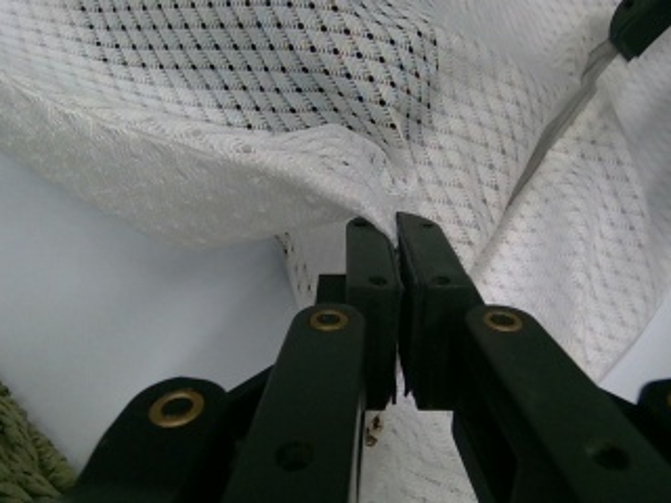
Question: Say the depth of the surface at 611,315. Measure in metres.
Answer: 0.167 m.

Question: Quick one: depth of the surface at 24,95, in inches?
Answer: 5.8 in.

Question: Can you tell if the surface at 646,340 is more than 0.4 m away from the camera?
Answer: No.

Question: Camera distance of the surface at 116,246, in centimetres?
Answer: 16.5 cm.

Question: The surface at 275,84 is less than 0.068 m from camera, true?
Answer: No.

